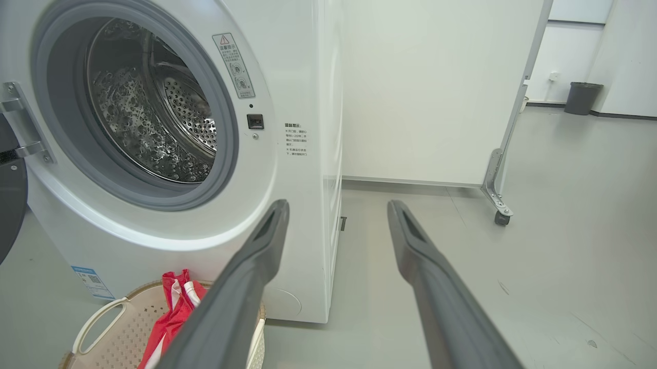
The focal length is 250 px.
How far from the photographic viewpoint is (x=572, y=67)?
2.546 metres

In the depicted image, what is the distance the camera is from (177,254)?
47.0 cm

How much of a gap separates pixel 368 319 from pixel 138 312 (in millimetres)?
484

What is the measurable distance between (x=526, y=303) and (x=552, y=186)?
2.621ft

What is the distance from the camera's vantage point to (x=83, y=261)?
1.696ft

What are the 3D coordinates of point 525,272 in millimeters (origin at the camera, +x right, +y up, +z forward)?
(558, -196, 690)

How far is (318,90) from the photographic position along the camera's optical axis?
30.6 centimetres

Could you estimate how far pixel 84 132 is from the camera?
1.390 ft

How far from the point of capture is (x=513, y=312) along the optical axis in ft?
1.931

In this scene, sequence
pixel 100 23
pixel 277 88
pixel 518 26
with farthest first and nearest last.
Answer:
pixel 518 26 → pixel 100 23 → pixel 277 88

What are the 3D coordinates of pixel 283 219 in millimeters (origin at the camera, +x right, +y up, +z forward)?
(-18, -6, 100)

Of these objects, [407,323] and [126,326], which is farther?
[407,323]

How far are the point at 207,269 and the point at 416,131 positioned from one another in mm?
803

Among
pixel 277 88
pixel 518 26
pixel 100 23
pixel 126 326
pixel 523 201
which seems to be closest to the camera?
pixel 277 88

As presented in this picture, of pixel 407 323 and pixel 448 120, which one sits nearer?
pixel 407 323

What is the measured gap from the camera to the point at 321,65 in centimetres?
30.2

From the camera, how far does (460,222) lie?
90.3 centimetres

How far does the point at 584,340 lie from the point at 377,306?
0.456m

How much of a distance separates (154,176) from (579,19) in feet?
12.525

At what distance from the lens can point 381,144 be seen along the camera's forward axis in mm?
956

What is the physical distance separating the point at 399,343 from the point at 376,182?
0.767m

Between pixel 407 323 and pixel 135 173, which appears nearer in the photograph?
pixel 135 173

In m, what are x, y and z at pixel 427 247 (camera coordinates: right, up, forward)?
(0.033, -0.015, 0.083)
